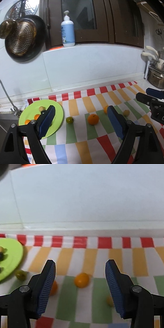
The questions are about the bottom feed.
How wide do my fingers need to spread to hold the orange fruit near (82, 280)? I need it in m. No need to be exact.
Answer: 0.03 m
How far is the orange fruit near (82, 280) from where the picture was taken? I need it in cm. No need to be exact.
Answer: 27 cm
